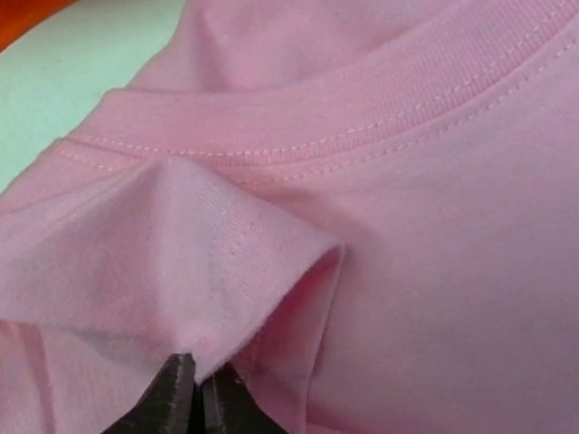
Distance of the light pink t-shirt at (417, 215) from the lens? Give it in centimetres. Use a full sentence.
The range from the camera to the light pink t-shirt at (417, 215) is 14.2 cm.
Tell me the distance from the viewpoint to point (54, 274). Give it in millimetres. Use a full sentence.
Point (54, 274) appears at a camera distance of 139 mm.
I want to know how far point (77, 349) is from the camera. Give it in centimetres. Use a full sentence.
Measured from the camera, point (77, 349) is 14.8 cm away.
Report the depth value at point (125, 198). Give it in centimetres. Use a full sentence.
Relative to the camera, point (125, 198) sits at a depth of 14.1 cm.
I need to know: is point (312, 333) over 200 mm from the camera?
no
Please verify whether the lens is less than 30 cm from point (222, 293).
yes
